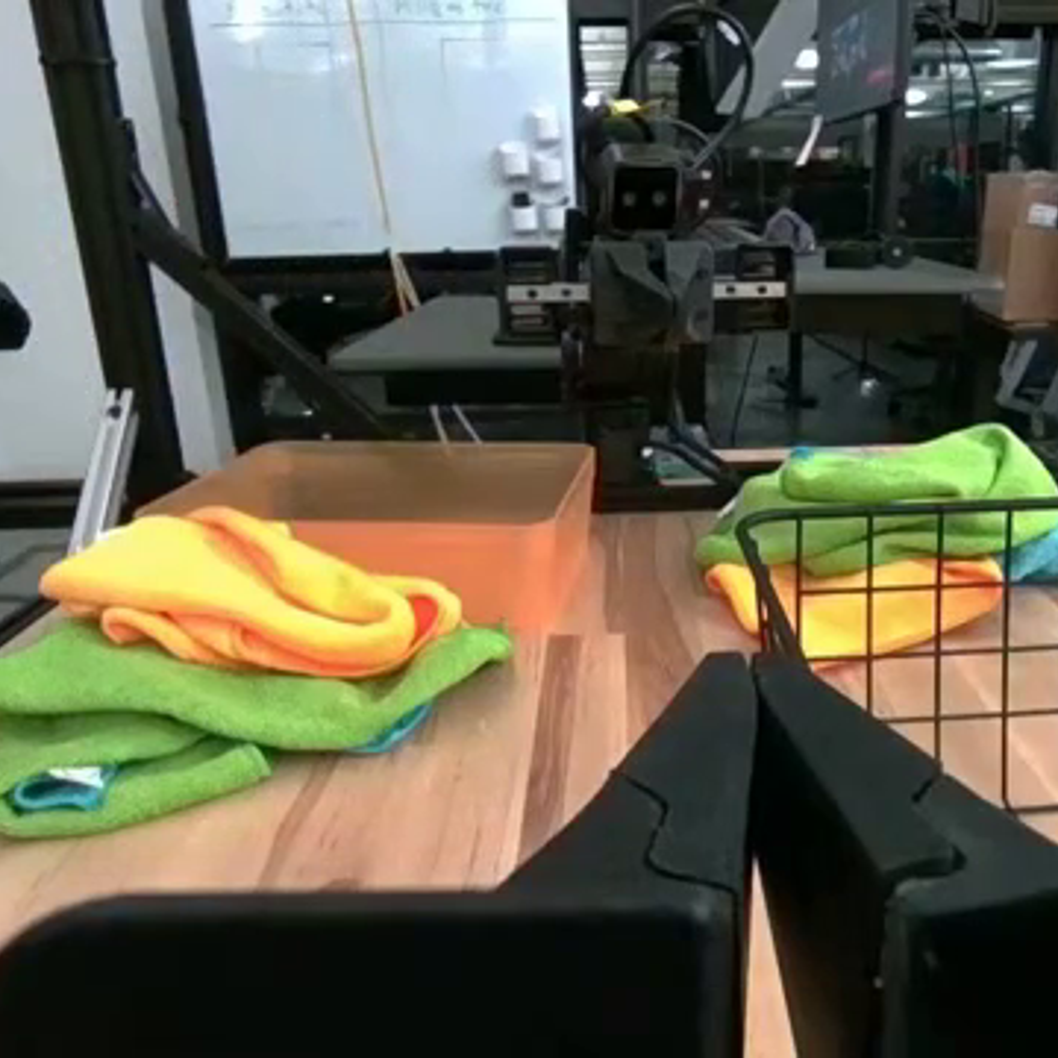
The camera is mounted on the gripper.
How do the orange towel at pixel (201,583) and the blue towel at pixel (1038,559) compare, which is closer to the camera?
The orange towel.
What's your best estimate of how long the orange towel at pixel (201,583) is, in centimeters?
17.2 cm.
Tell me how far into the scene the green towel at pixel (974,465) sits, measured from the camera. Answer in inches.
22.9 in.
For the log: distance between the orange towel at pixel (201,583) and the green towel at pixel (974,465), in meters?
0.435 m.
